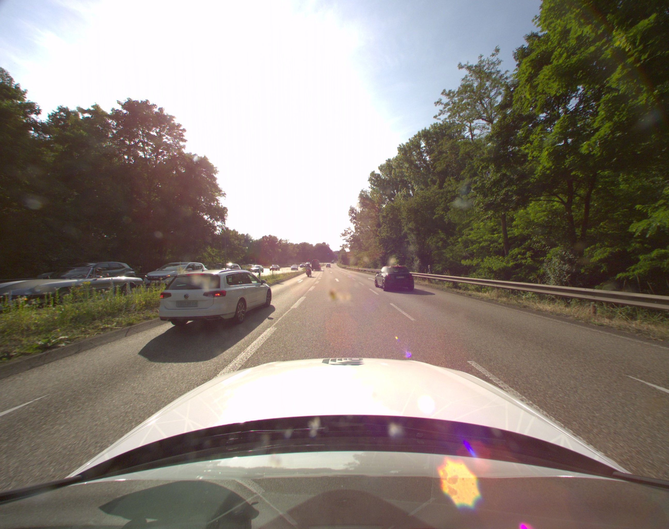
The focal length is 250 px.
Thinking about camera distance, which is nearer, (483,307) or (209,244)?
(483,307)

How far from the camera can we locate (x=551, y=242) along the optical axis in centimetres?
1089

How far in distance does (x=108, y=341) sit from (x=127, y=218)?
26842 mm

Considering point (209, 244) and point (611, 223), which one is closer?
point (611, 223)

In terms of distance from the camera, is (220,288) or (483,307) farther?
(483,307)

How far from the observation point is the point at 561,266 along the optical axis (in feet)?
34.3

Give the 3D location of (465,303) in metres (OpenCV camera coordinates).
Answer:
(4.70, 1.50, 9.34)

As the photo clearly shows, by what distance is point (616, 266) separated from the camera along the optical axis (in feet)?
54.4

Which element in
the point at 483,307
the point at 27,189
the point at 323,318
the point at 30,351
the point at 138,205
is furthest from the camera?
the point at 138,205

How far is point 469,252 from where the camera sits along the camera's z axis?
95.8ft

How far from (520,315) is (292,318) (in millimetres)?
6450

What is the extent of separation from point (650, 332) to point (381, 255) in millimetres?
37784

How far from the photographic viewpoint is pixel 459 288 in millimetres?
14349

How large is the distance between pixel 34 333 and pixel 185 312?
2.75m

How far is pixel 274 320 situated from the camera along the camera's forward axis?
7.04 meters

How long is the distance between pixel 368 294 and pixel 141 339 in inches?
368

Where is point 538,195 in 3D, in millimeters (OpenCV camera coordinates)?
(8987, -3017, 11292)

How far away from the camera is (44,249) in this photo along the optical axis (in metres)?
19.4

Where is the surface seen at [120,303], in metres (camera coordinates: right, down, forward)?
(-6.37, 1.18, 7.30)

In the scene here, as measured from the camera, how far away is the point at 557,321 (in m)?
6.26

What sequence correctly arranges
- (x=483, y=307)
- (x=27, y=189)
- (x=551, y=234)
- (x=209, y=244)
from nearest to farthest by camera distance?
1. (x=483, y=307)
2. (x=551, y=234)
3. (x=27, y=189)
4. (x=209, y=244)

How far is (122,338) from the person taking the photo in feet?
18.1

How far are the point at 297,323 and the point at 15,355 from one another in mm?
4925
